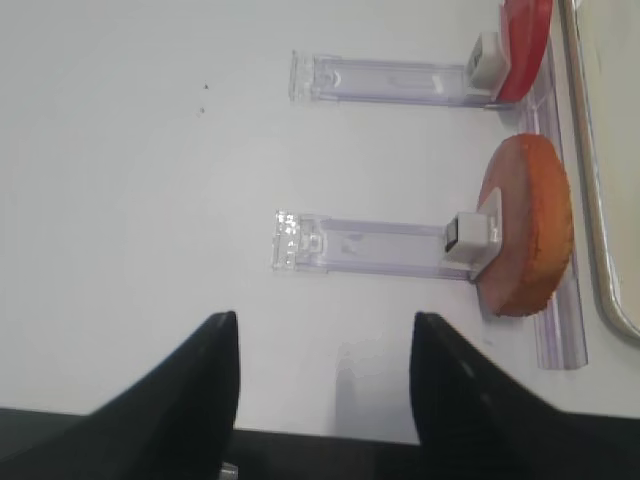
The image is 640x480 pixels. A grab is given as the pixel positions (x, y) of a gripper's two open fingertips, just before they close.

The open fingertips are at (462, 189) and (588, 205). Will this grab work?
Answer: Yes

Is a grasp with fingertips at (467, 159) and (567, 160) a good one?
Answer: Yes

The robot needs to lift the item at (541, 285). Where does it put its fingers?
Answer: [[457, 195], [601, 255]]

